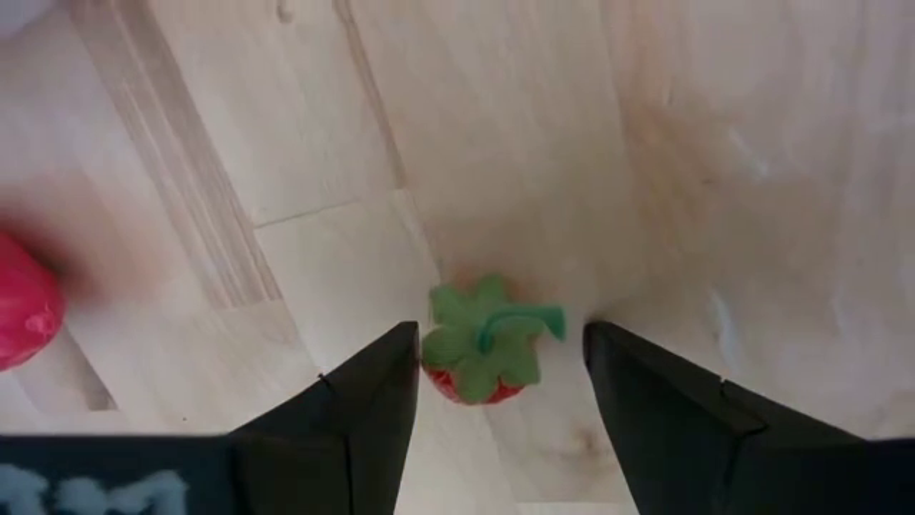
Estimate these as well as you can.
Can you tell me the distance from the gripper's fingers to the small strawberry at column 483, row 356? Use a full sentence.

Measured from the fingertips, the small strawberry at column 483, row 356 is 0.007 meters away.

